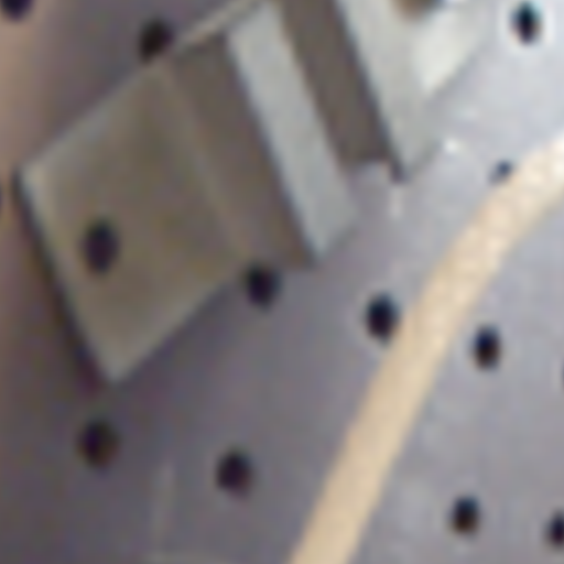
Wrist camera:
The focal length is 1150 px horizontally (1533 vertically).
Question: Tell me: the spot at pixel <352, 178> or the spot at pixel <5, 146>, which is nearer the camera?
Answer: The spot at pixel <5, 146>.

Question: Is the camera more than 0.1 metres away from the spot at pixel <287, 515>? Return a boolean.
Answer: True

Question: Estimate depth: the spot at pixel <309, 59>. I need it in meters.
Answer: 0.179 metres.

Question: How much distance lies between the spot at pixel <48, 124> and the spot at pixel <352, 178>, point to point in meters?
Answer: 0.055 metres.

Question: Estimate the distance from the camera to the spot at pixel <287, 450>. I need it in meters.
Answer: 0.194 metres.

